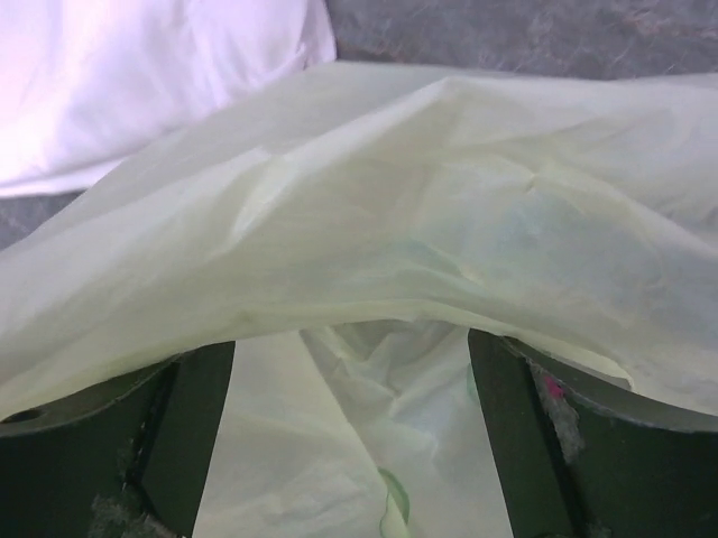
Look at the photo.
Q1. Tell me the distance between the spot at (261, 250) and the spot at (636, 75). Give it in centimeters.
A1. 20.1 cm.

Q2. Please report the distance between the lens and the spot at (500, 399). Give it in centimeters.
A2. 11.7 cm.

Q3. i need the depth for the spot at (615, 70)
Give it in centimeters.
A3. 21.5 cm.

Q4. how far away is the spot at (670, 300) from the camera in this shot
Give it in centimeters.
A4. 20.1 cm.

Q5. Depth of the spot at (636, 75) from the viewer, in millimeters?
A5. 214 mm.

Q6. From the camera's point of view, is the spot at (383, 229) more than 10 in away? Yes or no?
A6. No.

